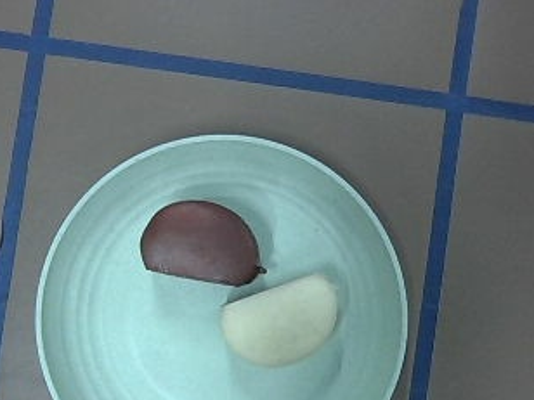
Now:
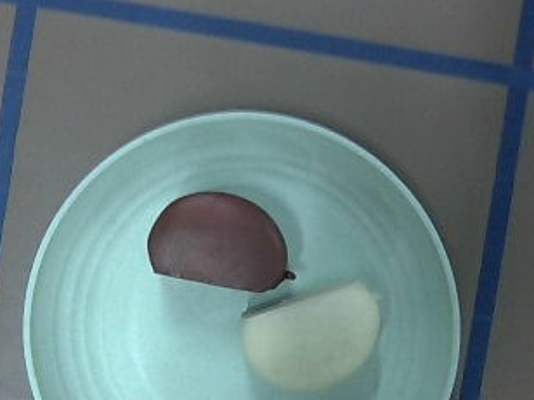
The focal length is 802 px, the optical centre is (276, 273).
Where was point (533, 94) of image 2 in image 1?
[467, 116]
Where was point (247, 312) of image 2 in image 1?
[226, 303]
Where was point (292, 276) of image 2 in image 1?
[263, 270]
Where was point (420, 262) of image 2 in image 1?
[372, 258]
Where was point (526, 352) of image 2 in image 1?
[468, 335]
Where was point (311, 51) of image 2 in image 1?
[276, 83]
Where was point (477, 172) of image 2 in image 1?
[420, 182]
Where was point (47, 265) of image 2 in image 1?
[56, 267]
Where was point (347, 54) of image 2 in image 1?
[307, 85]
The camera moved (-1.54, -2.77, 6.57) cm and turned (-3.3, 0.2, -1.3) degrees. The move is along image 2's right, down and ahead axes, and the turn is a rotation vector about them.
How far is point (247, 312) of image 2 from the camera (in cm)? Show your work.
In image 1: (226, 303)
Lens distortion: small
Corrected for the turn = (226, 303) rotated by (3.3, -0.2, 1.3) degrees = (223, 256)
Disparity in y = 256 − 312 = -56 px
Pixels from centre = 256 − 273 = -17 px
Depth = (focal length × move down − pixels from centre × move ahead) ÷ disparity = (802 × (-2.77) − (-17) × 6.57) ÷ (-56) = (-2221.54 − (-111.69)) ÷ (-56) = -2109.85 ÷ (-56) = 37.7 cm
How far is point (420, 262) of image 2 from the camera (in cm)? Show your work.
In image 1: (372, 258)
Lens distortion: small
Corrected for the turn = (372, 258) rotated by (3.3, -0.2, 1.3) degrees = (370, 214)
Disparity in x = 370 − 420 = -50 px
Pixels from centre = 370 − 276 = 94 px
Depth = (focal length × move right − pixels from centre × move ahead) ÷ disparity = (802 × (-1.54) − 94 × 6.57) ÷ (-50) = (-1235.08 − 617.58) ÷ (-50) = -1852.66 ÷ (-50) = 37.1 cm
